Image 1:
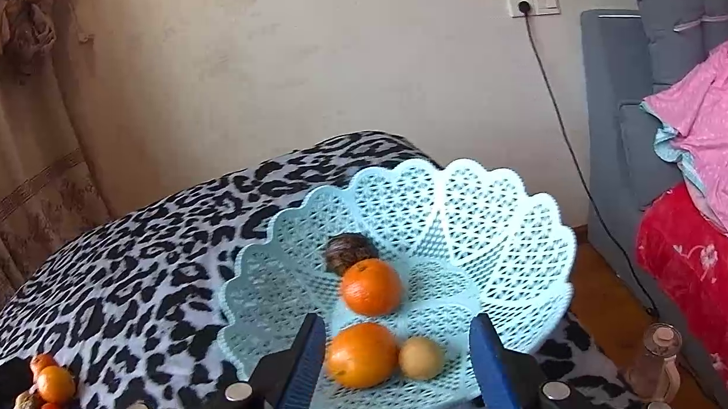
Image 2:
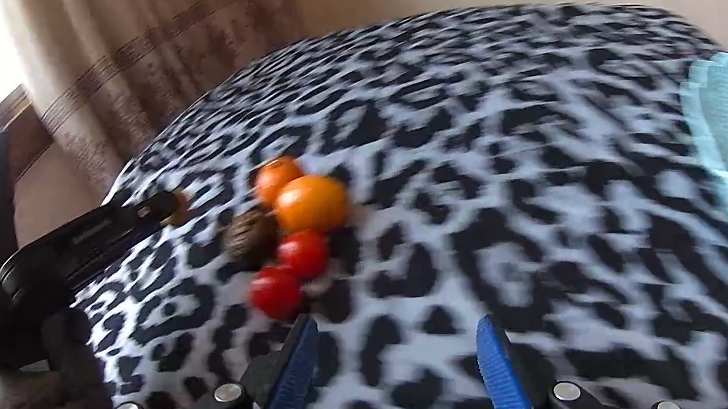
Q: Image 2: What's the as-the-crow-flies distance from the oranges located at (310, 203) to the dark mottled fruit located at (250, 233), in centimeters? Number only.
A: 4.8
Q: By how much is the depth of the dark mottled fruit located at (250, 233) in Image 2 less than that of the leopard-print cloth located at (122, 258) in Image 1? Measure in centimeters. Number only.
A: 17.8
